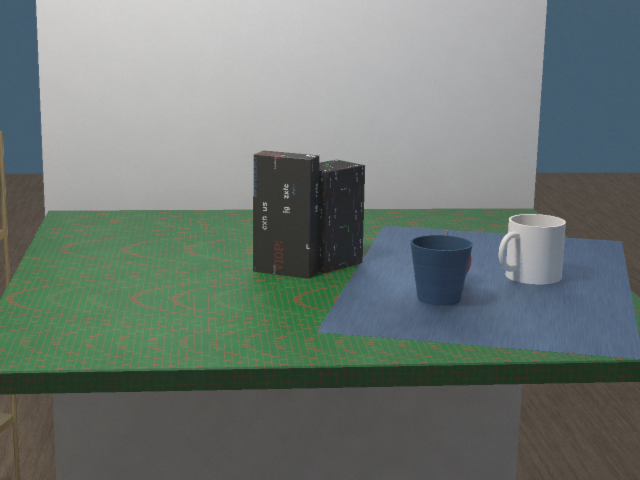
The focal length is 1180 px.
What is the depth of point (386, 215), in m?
2.23
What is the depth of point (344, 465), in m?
2.45
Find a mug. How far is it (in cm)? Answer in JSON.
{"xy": [533, 249], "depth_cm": 179.5}
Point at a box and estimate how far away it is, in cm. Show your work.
Location: (340, 215)
Endpoints: (340, 268), (342, 161)
Span in pixels = √((342 − 340)² + (268 − 161)²) = 107 px
Real span ≈ 16.9 cm
Depth = focal length × real span ÷ span in pixels = 1180 × 16.9 ÷ 107 = 186.4 cm
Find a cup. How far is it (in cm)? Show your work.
Location: (440, 267)
Endpoints: (414, 270), (466, 270)
Span in pixels = 466 − 414 = 52 px
Real span ≈ 7.4 cm
Depth = focal length × real span ÷ span in pixels = 1180 × 7.4 ÷ 52 = 167.9 cm
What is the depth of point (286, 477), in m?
2.44
